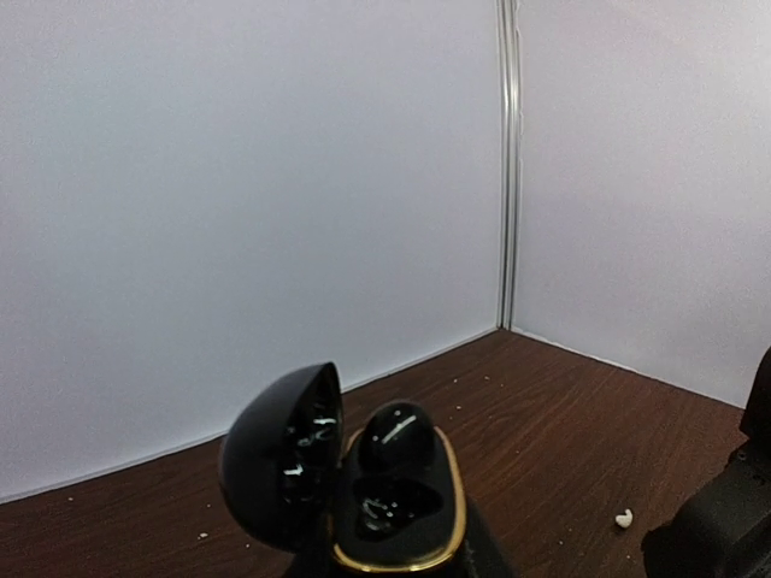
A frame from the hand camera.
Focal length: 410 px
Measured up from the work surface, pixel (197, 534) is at 0.0 cm.
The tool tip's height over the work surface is 27.0 cm.
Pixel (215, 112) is 45.0 cm above the work surface.
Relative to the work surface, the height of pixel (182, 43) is 55.1 cm.
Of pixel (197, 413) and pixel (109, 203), pixel (197, 413) is lower.
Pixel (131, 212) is 33.0 cm above the work surface.
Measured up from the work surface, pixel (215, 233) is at 28.5 cm.
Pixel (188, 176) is 36.7 cm above the work surface.
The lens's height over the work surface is 34.9 cm.
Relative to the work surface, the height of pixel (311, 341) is 9.2 cm.
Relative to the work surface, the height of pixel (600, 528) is 0.0 cm.
